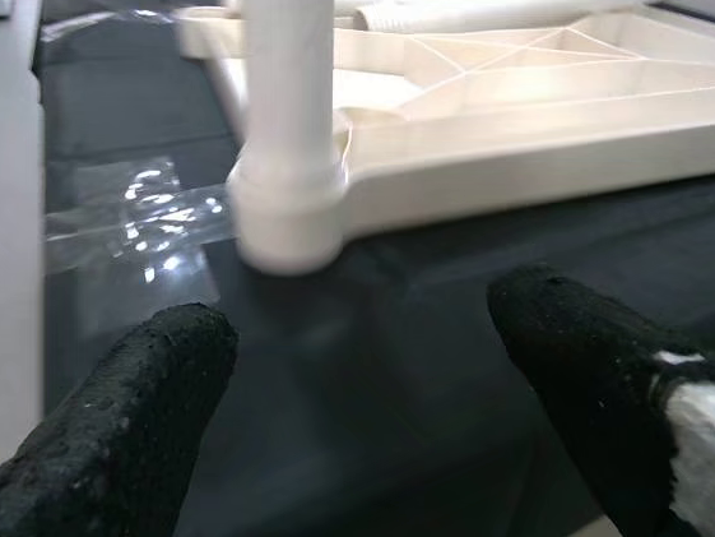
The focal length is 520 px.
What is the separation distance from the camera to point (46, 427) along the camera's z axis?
0.06 meters

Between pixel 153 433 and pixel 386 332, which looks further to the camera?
pixel 386 332

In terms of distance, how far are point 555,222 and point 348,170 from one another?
0.11m

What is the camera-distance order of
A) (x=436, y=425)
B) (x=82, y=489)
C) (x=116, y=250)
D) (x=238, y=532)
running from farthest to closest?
(x=116, y=250), (x=436, y=425), (x=238, y=532), (x=82, y=489)

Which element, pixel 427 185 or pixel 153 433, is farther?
pixel 427 185

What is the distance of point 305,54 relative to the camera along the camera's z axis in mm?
171

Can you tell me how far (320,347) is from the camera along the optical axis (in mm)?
188

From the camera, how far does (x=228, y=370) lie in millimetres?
101

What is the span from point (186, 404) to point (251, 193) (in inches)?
5.34

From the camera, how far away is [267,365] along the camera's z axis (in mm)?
180

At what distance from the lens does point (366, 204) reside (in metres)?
0.23

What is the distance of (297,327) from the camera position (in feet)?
0.64

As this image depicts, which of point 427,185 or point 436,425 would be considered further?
point 427,185

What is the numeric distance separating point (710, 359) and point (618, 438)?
15 millimetres

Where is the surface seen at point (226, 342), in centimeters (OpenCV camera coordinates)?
(-2.5, 1.4, 10.0)

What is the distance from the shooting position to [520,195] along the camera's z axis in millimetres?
257

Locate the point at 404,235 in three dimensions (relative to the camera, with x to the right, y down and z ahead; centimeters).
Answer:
(2.2, -1.5, 24.0)

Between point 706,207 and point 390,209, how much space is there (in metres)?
0.17

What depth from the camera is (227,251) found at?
9.03 inches

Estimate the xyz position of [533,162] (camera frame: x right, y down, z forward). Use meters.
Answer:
(0.084, -0.050, 0.246)

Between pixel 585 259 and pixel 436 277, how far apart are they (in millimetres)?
70

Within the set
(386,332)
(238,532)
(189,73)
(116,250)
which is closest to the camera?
(238,532)

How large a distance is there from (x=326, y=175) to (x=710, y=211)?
0.21 m
